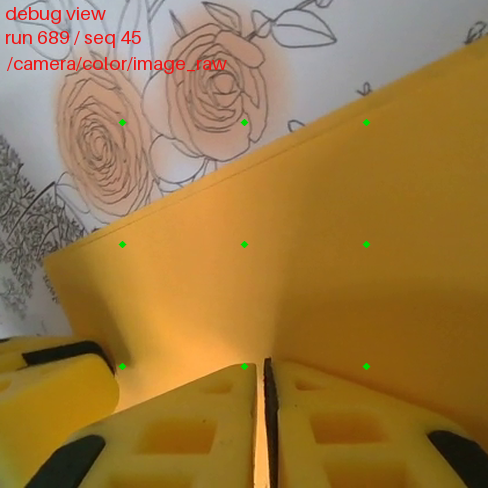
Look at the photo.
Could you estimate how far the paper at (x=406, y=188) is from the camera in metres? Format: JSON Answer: {"value_m": 0.070}
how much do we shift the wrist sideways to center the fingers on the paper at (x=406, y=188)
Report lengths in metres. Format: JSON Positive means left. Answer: {"left_m": -0.022}
